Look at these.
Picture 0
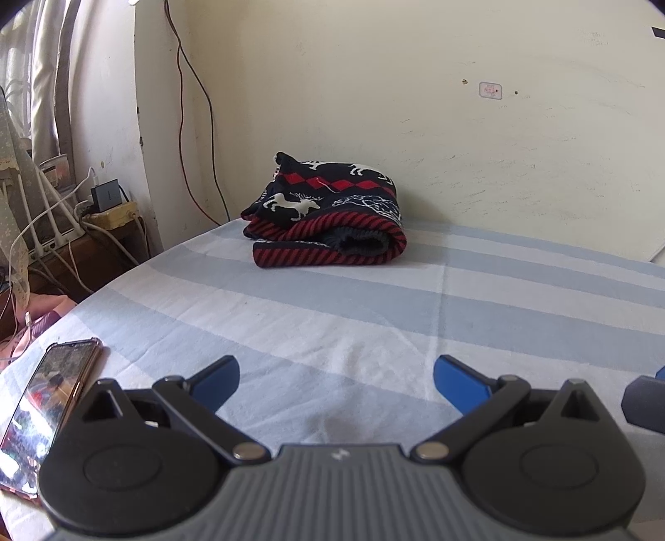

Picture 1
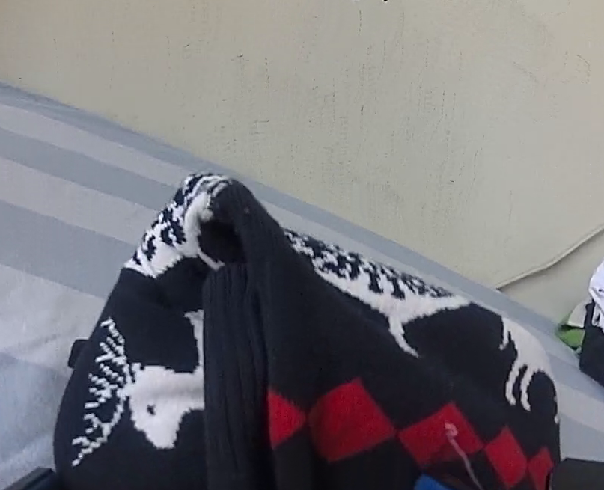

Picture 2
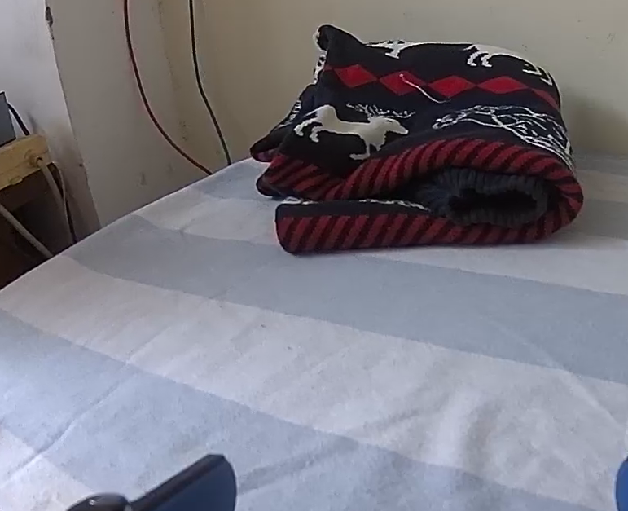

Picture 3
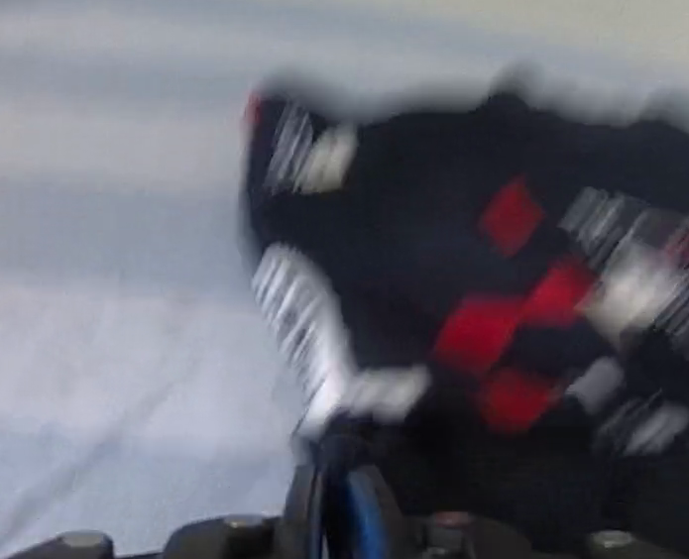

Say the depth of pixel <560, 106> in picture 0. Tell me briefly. Measured from the camera, pixel <560, 106> in picture 0 is 32.8cm away.
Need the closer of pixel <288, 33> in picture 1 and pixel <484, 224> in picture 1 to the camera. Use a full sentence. Comparing pixel <288, 33> in picture 1 with pixel <484, 224> in picture 1, the nearer to the camera is pixel <288, 33> in picture 1.
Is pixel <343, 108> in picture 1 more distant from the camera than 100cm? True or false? false
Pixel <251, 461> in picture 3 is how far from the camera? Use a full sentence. Relative to the camera, pixel <251, 461> in picture 3 sits at a depth of 20.9cm.
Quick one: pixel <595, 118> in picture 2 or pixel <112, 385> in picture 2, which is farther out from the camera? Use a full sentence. For pixel <112, 385> in picture 2 versus pixel <595, 118> in picture 2, the deeper object is pixel <595, 118> in picture 2.
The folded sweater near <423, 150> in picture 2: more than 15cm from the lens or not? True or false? true
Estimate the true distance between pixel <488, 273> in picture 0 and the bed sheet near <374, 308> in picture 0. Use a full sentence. The 3D distance between pixel <488, 273> in picture 0 and the bed sheet near <374, 308> in picture 0 comes to 14.5cm.
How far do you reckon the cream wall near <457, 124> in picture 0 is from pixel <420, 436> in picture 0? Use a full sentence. The distance of the cream wall near <457, 124> in picture 0 from pixel <420, 436> in picture 0 is about 45.4cm.
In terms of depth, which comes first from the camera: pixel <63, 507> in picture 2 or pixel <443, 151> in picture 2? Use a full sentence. The nearer to the camera, of pixel <63, 507> in picture 2 and pixel <443, 151> in picture 2, is pixel <63, 507> in picture 2.
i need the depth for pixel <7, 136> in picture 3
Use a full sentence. The estimated depth of pixel <7, 136> in picture 3 from the camera is 31.6cm.
